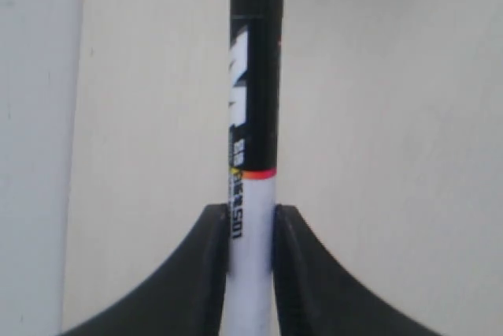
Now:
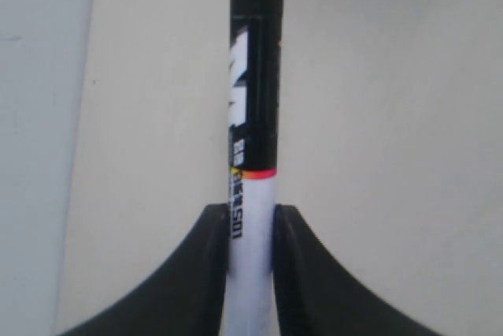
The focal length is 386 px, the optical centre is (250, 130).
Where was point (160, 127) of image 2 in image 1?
[163, 80]
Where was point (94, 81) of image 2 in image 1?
[81, 65]
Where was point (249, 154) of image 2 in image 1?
moved
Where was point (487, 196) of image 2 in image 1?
out of view
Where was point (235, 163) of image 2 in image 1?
moved
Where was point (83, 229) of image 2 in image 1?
[83, 245]
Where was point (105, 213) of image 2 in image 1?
[108, 211]
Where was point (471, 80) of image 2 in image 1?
out of view
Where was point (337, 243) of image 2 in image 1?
[379, 110]
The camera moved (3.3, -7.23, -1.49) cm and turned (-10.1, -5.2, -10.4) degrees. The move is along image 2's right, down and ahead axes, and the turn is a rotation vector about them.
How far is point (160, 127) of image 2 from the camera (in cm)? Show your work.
In image 1: (163, 80)
Lens distortion: small
Corrected for the turn = (163, 80) rotated by (10.1, 5.2, 10.4) degrees = (213, -2)
Parallax in y = -2 − 127 = -129 px
Pixels from centre = -2 − 130 = -132 px
Depth = (focal length × move down − pixels from centre × move ahead) ÷ parallax = (386 × (-7.23) − (-132) × (-1.49)) ÷ (-129) = (-2790.78 − 196.68) ÷ (-129) = -2987.46 ÷ (-129) = 23.2 cm
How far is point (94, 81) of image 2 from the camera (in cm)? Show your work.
In image 1: (81, 65)
Lens distortion: small
Corrected for the turn = (81, 65) rotated by (10.1, 5.2, 10.4) degrees = (134, -32)
Parallax in y = -32 − 81 = -113 px
Pixels from centre = -32 − 130 = -162 px
Depth = (focal length × move down − pixels from centre × move ahead) ÷ parallax = (386 × (-7.23) − (-162) × (-1.49)) ÷ (-113) = (-2790.78 − 241.38) ÷ (-113) = -3032.16 ÷ (-113) = 26.8 cm
